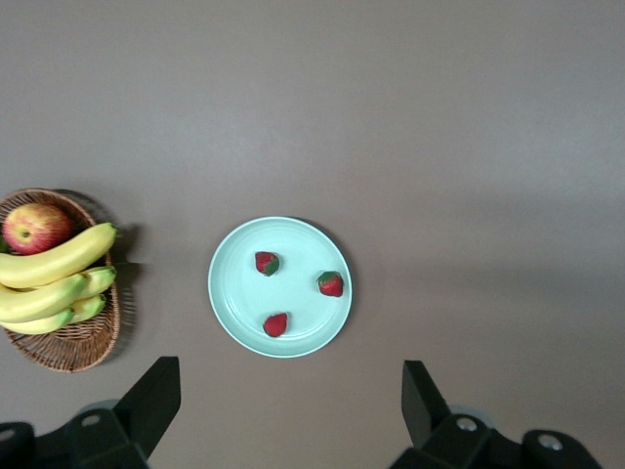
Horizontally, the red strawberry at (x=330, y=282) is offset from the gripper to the right.
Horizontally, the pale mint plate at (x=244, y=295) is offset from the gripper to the left.
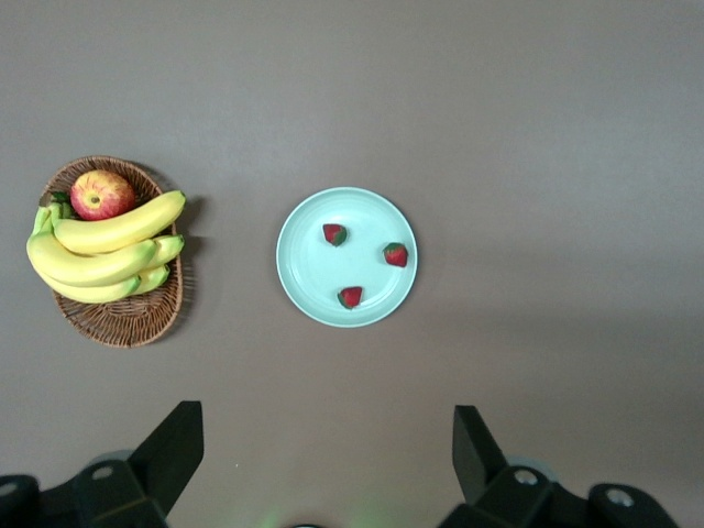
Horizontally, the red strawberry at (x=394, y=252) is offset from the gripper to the right.
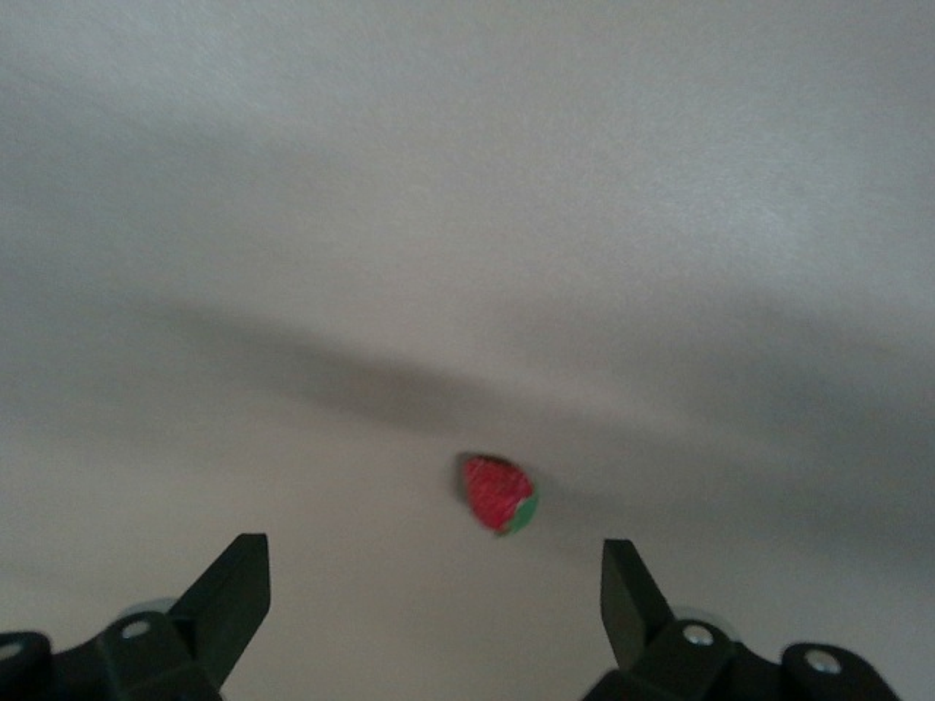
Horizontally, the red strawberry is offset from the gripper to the right.
